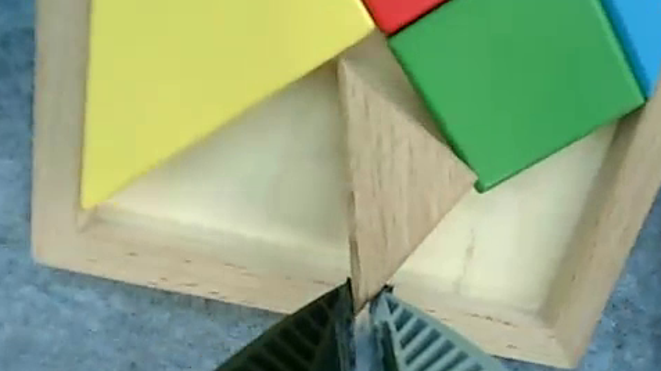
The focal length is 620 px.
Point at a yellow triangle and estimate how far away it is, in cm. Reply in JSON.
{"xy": [198, 7], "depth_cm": 11.0}
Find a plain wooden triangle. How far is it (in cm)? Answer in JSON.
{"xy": [399, 164], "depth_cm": 11.9}
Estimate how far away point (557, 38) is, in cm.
11.3
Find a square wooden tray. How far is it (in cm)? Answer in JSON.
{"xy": [53, 158], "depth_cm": 12.2}
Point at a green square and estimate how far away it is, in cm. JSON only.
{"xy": [518, 60], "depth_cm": 11.4}
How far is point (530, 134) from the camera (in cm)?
12.0
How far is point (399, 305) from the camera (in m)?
0.12
